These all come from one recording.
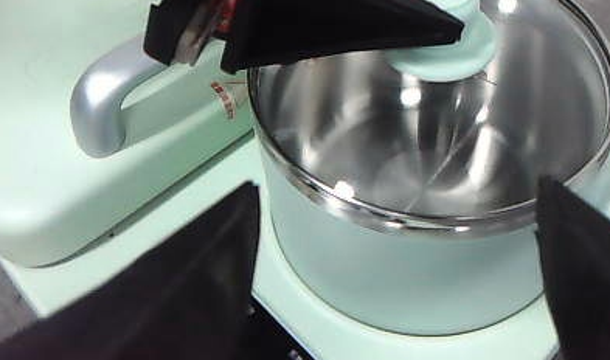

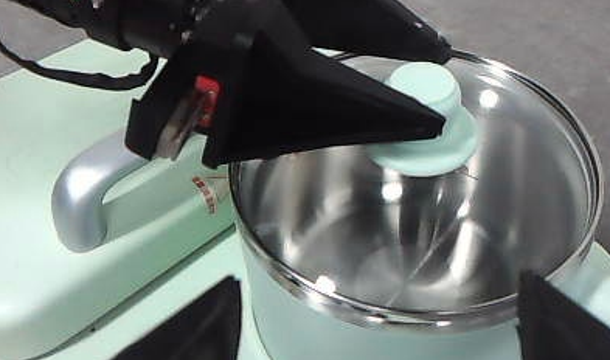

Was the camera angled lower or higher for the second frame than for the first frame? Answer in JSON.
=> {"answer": "higher"}
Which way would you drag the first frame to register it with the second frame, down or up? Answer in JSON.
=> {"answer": "down"}
